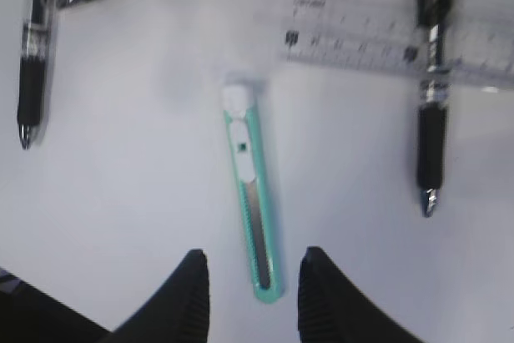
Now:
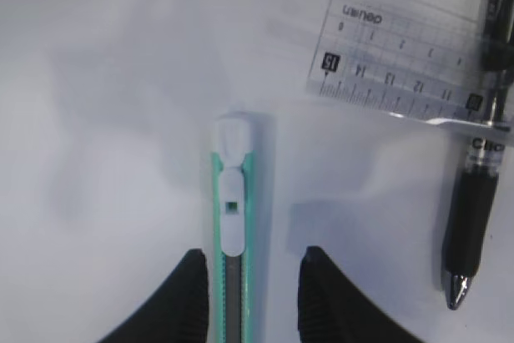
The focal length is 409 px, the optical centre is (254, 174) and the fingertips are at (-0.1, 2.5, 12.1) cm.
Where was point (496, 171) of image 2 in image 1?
[445, 104]
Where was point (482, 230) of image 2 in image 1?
[439, 152]
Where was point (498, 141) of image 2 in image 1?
[441, 80]
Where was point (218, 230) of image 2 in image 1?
[235, 165]
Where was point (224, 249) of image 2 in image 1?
[242, 178]
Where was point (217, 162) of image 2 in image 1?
[227, 117]
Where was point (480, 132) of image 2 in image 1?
[423, 75]
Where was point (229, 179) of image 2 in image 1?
[238, 128]
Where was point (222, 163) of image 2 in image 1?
[231, 117]
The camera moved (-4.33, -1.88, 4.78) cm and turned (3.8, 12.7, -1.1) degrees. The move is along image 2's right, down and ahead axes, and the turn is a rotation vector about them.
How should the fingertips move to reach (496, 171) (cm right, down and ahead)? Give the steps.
Same point in image 1: (445, 104)
Lens distortion: small
Without the rotation = (445, 104) rotated by (-3.8, -12.7, 1.1) degrees = (343, 138)
Parallax in x = 343 - 496 = -153 px
Pixels from centre = 343 - 254 = 89 px
Depth = (focal length · move right - pixels from centre · move ahead) / parallax = (409 · (-4.33) - 89 · 4.78) / (-153) = (-1770.97 - 425.42) / (-153) = -2196.39 / (-153) = 14.4 cm
Right of the camera = (x - centre x) · depth / focal length = (496 - 254) · 14.4 / 409 = 8.5 cm
Down from the camera = (y - centre y) · depth / focal length = (171 - 174) · 14.4 / 409 = -0.1 cm
Offset = (right, down, depth) - fingertips = (8.5, -0.1, 14.4) - (-0.1, 2.5, 12.1) = (8.6, -2.6, 2.3) cm
Would closing now pinch that exact spot? no
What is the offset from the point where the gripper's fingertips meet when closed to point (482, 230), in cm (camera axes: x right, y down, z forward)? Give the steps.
Same point in image 1: (439, 152)
Lens distortion: small
Without the rotation = (439, 152) rotated by (-3.8, -12.7, 1.1) degrees = (338, 182)
Parallax in x = 338 - 482 = -144 px
Pixels from centre = 338 - 254 = 84 px
Depth = (focal length · move right - pixels from centre · move ahead) / parallax = (409 · (-4.33) - 84 · 4.78) / (-144) = (-1770.97 - 401.52) / (-144) = -2172.49 / (-144) = 15.1 cm
Right of the camera = (x - centre x) · depth / focal length = (482 - 254) · 15.1 / 409 = 8.4 cm
Down from the camera = (y - centre y) · depth / focal length = (230 - 174) · 15.1 / 409 = 2.1 cm
Offset = (right, down, depth) - fingertips = (8.4, 2.1, 15.1) - (-0.1, 2.5, 12.1) = (8.5, -0.4, 3.0) cm
Would closing now pinch that exact spot? no
